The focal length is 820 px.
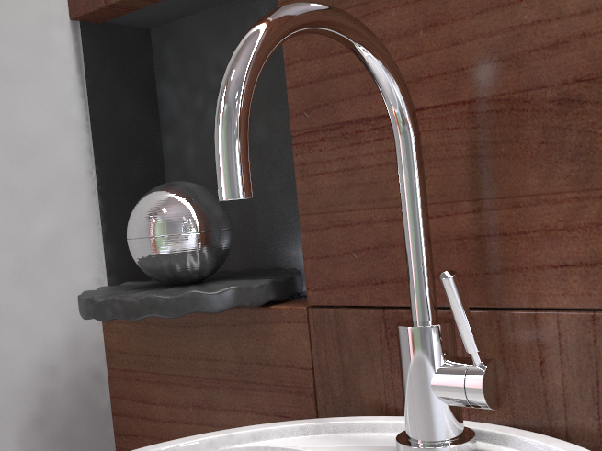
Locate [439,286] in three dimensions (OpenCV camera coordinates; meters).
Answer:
(0.11, 0.05, 0.62)

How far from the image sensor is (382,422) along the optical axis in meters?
0.64

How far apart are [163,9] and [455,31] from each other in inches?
17.0

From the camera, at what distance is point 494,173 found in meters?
0.58

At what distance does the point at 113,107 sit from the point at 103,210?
12 cm

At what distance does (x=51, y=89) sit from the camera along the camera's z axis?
897mm

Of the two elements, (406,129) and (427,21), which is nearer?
(406,129)

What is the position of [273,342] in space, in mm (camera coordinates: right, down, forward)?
(-25, 107, 748)

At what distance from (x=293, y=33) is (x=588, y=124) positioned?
0.21 m

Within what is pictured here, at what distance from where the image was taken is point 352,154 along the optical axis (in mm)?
668

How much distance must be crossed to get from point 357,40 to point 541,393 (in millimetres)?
278

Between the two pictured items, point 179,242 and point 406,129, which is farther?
point 179,242

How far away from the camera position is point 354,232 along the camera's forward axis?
0.67 metres

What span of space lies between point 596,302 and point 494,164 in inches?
4.7

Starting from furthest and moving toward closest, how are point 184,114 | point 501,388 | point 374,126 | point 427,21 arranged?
1. point 184,114
2. point 374,126
3. point 427,21
4. point 501,388

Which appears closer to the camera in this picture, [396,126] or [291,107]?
[396,126]

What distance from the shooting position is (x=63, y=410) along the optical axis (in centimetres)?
89

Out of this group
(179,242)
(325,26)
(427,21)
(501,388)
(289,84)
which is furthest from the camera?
(179,242)

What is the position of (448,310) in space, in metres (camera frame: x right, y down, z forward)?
(0.11, 0.06, 0.62)

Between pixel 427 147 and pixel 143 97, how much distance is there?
48cm

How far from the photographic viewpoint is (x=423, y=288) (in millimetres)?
568

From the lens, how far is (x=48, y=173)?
0.89 m

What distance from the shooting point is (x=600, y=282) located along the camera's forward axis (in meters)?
0.54
